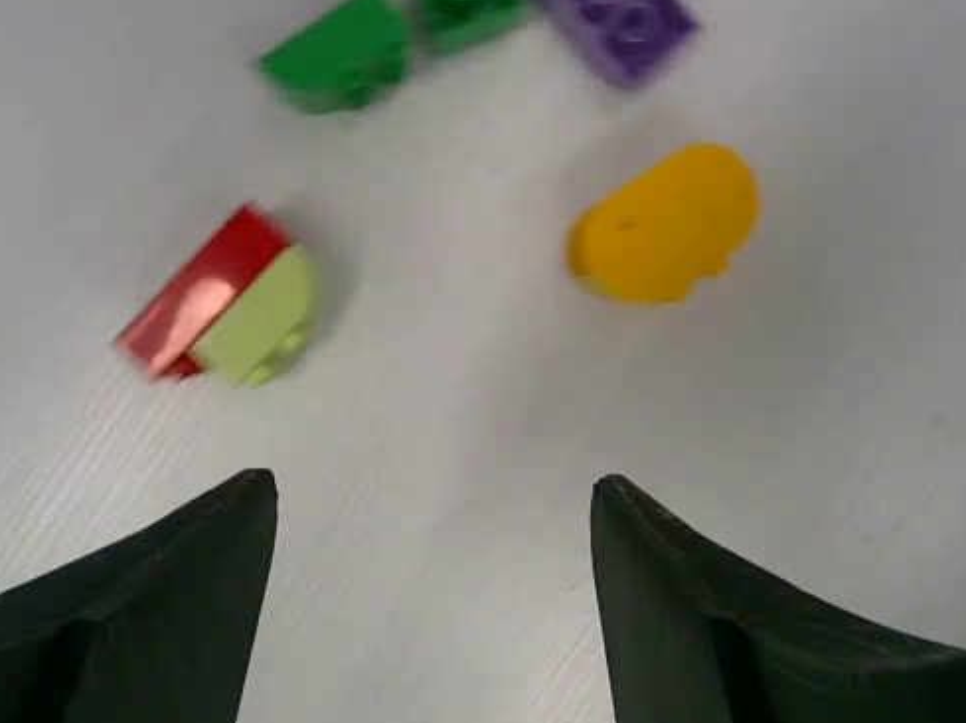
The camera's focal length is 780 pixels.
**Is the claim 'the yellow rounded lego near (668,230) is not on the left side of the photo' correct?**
yes

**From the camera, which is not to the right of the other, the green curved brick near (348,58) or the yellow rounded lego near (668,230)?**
the green curved brick

